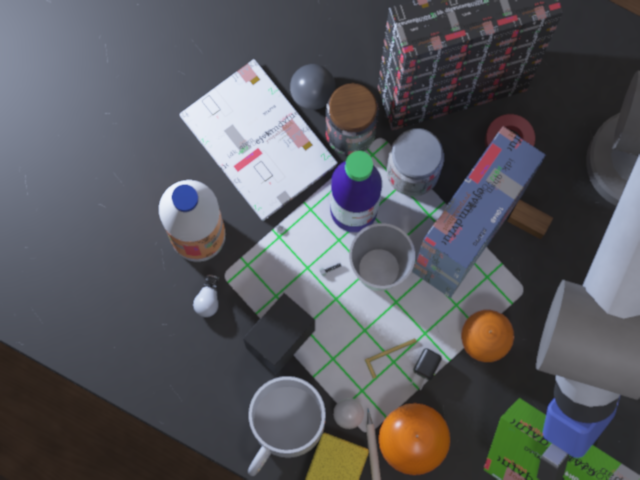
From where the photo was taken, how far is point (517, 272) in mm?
1940

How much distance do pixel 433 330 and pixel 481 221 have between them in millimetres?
231

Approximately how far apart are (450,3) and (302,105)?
1.025 ft

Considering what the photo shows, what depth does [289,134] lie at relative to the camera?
6.435 ft

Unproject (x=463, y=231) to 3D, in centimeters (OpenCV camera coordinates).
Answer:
(16.0, -0.9, 173.8)

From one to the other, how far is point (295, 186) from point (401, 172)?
5.97 inches

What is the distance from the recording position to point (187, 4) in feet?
6.587

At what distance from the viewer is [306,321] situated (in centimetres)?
183.4

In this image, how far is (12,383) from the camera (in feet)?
9.045

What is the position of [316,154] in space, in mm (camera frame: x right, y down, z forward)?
(-4, -107, 1957)

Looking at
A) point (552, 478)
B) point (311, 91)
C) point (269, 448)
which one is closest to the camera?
point (552, 478)

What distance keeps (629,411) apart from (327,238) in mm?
428

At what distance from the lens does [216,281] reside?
1916 mm

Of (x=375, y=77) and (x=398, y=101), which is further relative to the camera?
(x=375, y=77)

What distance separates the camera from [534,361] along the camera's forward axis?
1.919 meters

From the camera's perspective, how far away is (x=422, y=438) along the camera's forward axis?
1822 millimetres
